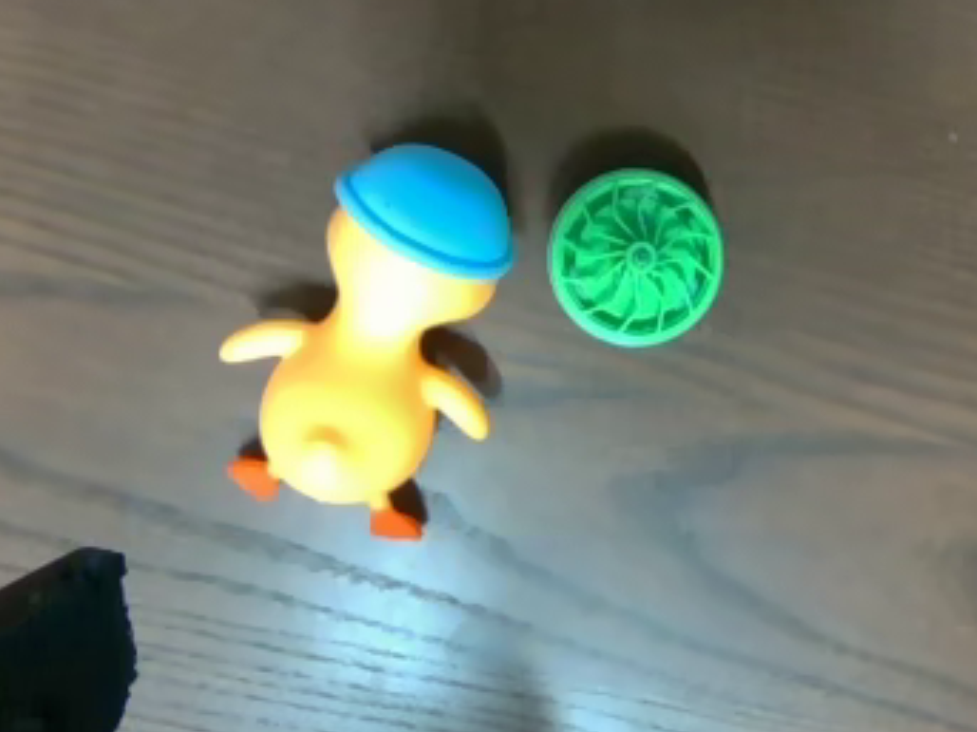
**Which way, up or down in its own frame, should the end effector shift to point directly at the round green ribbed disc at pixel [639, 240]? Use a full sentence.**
For pointing at the round green ribbed disc at pixel [639, 240], the required vertical shift in gripper coordinates is down.

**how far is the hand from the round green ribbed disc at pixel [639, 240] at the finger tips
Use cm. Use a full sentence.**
The distance from the fingertips to the round green ribbed disc at pixel [639, 240] is 18.0 centimetres.

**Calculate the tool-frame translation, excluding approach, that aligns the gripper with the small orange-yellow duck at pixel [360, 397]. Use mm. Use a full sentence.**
The in-plane displacement from the gripper axis to the small orange-yellow duck at pixel [360, 397] amounts to 54 millimetres to the left and 69 millimetres down.

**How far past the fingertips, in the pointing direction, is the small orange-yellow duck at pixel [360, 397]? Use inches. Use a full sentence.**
The approach-axis offset between the TCP and the small orange-yellow duck at pixel [360, 397] is 5.6 inches.

